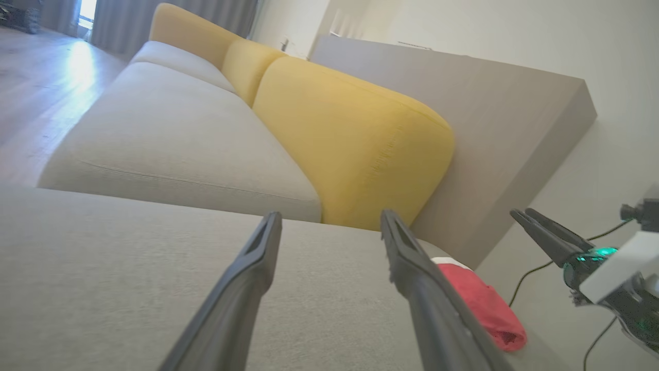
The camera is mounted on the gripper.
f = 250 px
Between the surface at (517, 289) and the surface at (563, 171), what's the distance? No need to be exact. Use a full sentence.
The distance from the surface at (517, 289) to the surface at (563, 171) is 41 cm.
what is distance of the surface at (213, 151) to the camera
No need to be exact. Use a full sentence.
The surface at (213, 151) has a depth from the camera of 58 cm.
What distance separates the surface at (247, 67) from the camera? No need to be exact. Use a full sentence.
Measured from the camera, the surface at (247, 67) is 166 cm away.
